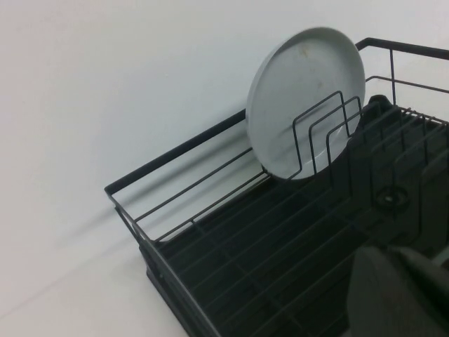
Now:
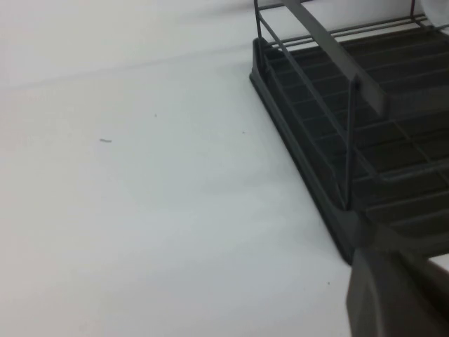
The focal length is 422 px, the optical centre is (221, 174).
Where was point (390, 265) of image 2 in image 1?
on the gripper
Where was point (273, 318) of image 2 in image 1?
out of view
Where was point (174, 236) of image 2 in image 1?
out of view
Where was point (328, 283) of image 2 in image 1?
out of view
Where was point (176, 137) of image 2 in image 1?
out of view
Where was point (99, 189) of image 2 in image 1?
out of view
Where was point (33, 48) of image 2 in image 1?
out of view
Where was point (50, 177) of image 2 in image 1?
out of view
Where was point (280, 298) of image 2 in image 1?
out of view
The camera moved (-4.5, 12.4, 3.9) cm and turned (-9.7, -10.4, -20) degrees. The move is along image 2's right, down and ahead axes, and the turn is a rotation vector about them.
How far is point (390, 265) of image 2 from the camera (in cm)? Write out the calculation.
Same point in image 1: it moves with the camera, so can't triangulate
Depth: about 9.7 cm
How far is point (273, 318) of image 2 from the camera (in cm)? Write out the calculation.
Same point in image 1: out of view, so can't triangulate
Depth: about 26.5 cm
